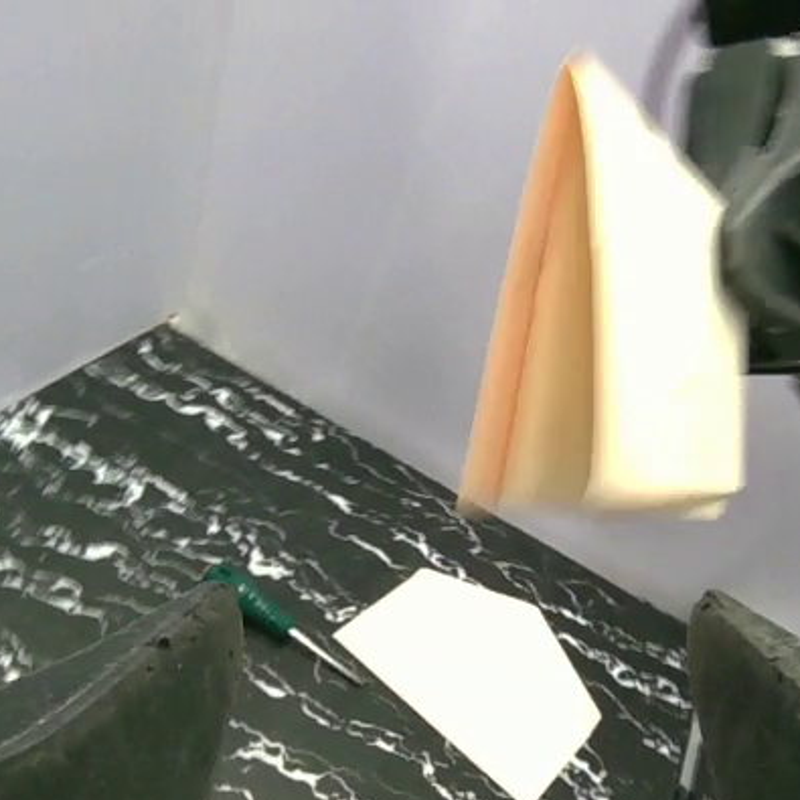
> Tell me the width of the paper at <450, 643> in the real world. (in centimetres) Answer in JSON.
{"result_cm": 22.1}
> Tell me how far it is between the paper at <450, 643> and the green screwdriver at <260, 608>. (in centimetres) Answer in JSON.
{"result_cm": 18.0}
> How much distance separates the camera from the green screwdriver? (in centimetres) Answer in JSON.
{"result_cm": 73.0}
